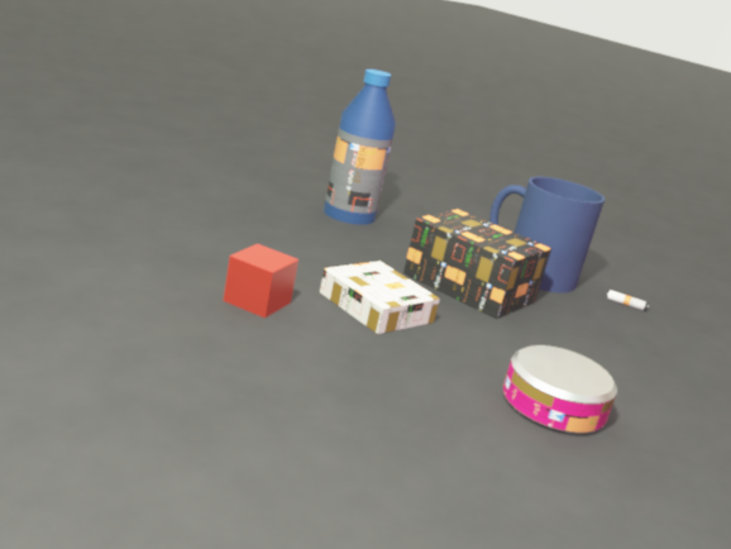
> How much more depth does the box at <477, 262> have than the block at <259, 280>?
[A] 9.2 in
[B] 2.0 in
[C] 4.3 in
[C]
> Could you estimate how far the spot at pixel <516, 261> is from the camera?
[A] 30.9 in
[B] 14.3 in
[A]
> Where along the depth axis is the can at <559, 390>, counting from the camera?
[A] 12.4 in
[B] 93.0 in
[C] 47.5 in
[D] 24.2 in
[D]
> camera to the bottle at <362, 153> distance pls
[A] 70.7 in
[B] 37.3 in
[B]
